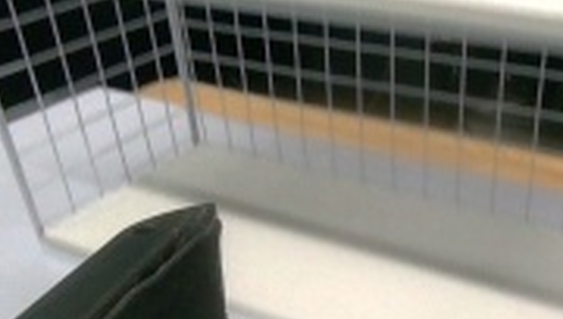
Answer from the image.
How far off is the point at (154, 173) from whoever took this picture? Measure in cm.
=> I'd estimate 55.8 centimetres.
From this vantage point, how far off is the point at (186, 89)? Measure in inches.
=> About 22.9 inches.
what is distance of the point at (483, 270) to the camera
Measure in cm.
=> Close to 39.7 centimetres.
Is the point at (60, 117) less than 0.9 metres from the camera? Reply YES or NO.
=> YES
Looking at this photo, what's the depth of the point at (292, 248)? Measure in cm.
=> Looks like 44.4 centimetres.
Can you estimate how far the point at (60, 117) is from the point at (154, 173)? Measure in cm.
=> Roughly 19.1 centimetres.
